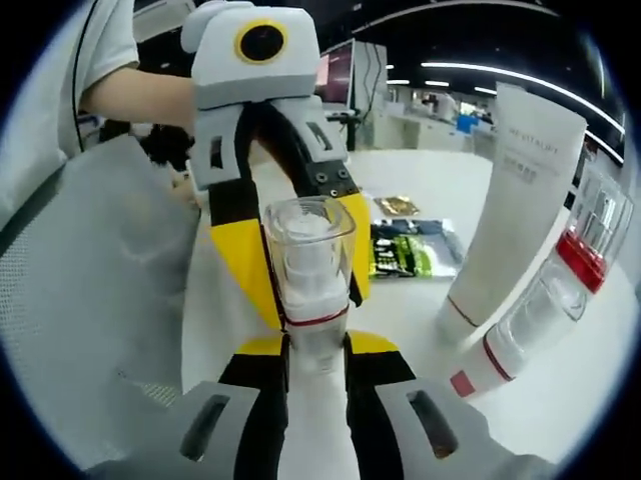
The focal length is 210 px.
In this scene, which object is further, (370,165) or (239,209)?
(370,165)

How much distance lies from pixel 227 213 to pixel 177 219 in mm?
279

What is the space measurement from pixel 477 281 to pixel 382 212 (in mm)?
216

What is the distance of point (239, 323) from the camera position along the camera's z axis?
16.9 centimetres

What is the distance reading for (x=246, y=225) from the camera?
8.1 centimetres

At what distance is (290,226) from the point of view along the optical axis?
70 mm

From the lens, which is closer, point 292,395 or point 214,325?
point 292,395

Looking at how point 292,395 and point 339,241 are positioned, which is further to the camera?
point 292,395

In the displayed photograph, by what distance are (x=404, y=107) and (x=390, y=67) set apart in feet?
7.355

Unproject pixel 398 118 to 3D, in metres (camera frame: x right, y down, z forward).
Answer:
(1.289, -1.952, 2.798)

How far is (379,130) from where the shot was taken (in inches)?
122.01

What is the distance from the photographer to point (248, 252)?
0.079 metres

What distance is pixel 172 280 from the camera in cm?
21.4

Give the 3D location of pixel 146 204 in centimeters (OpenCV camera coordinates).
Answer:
(-24.3, -5.2, 22.9)

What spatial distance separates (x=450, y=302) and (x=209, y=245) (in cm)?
28.4

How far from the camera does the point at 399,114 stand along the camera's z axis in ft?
9.450

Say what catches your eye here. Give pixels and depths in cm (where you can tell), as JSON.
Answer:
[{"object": "white tube", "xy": [516, 200]}, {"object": "red band", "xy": [318, 320]}, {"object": "small white bottle", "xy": [521, 325]}, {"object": "red-collared clear bottle", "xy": [591, 245]}, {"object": "gold sachet", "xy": [398, 205], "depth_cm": 32.9}, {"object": "green sachet", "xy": [411, 250], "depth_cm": 23.3}]

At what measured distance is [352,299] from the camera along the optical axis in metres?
0.091
